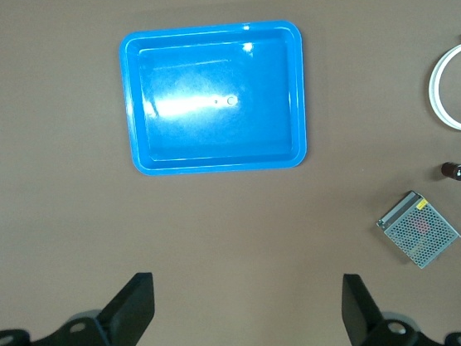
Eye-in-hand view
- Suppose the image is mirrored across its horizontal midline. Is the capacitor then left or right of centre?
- right
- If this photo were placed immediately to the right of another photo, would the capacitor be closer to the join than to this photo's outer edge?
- no
